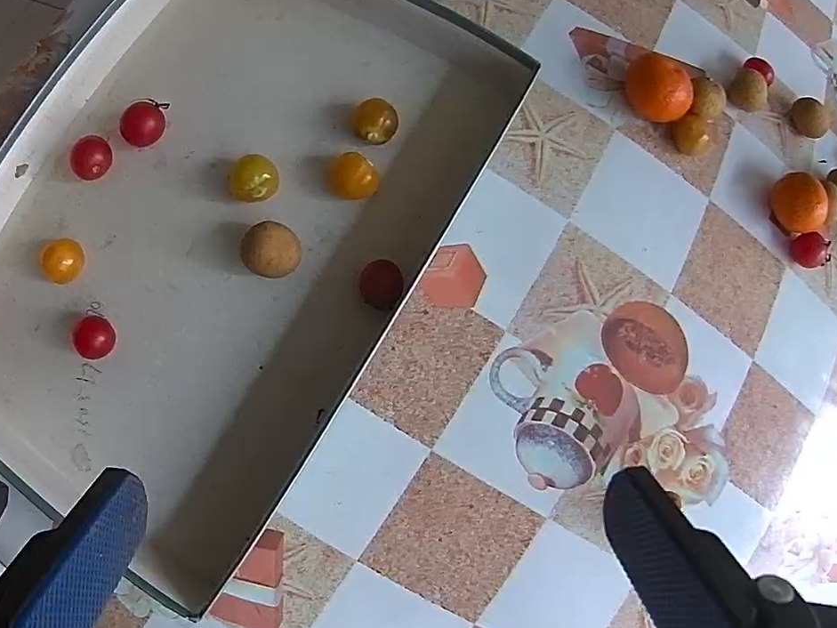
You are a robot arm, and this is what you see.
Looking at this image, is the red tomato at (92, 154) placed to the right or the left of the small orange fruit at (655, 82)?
left

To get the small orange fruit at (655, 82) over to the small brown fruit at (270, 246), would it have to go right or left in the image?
left

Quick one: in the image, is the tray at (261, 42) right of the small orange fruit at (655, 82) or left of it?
left

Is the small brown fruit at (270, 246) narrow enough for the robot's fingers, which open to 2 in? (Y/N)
Y

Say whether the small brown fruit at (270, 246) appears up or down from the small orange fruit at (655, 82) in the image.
down

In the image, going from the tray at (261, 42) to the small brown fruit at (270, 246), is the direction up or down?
down

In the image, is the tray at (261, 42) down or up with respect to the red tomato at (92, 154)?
up

